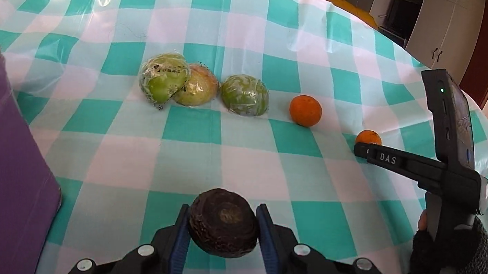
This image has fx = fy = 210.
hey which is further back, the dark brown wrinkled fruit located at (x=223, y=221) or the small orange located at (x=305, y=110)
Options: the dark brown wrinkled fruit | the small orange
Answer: the small orange
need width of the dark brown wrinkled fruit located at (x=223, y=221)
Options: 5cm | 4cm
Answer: 4cm
